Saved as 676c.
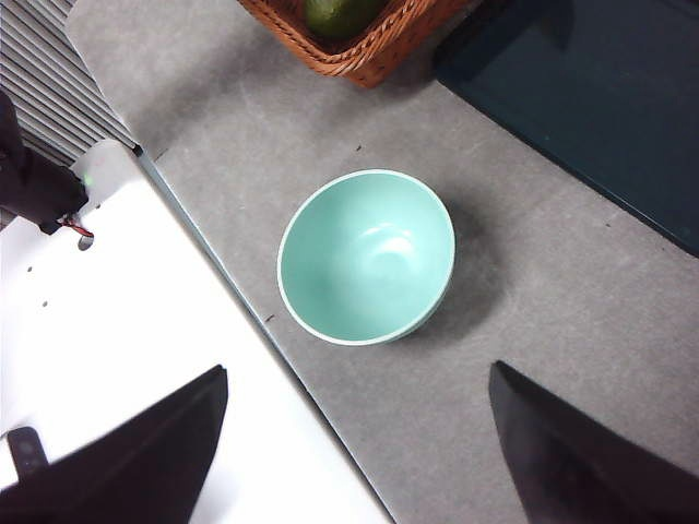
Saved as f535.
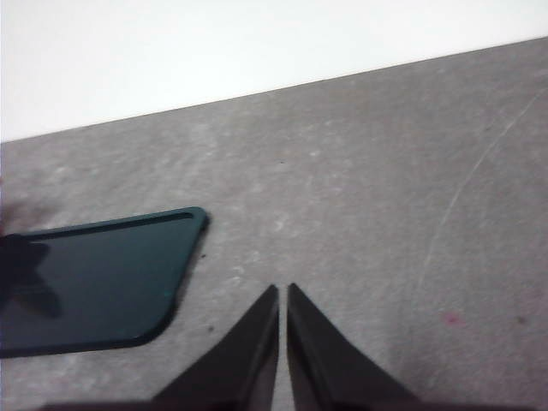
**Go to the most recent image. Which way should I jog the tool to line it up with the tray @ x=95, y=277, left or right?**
left

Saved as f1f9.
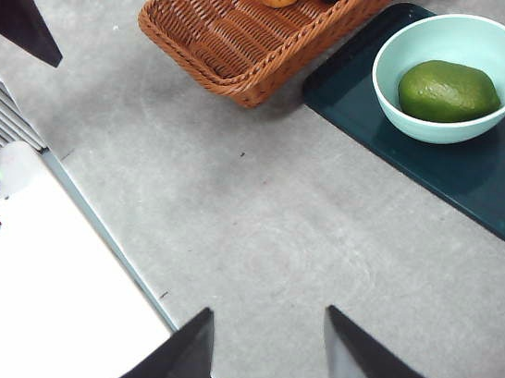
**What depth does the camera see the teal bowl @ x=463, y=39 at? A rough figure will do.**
37cm

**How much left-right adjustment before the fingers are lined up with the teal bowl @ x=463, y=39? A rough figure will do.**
right 17cm

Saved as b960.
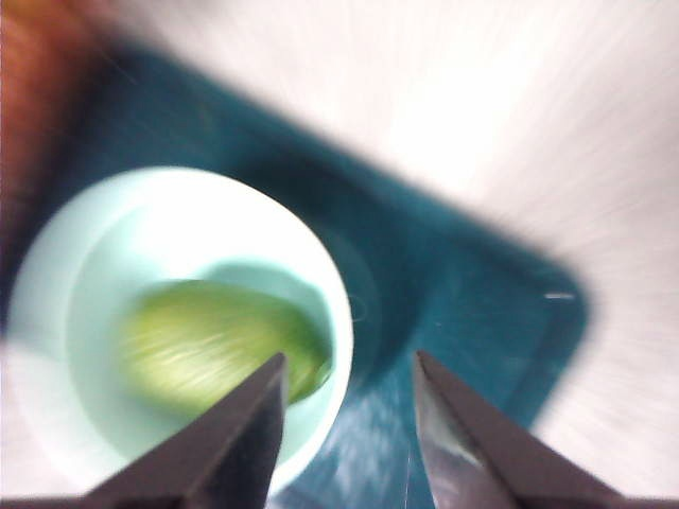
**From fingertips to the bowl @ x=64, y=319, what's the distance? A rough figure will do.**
13cm

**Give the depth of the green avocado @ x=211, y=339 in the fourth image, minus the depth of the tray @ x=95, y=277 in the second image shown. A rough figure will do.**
-17cm

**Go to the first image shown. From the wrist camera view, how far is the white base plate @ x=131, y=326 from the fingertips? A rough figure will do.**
37cm

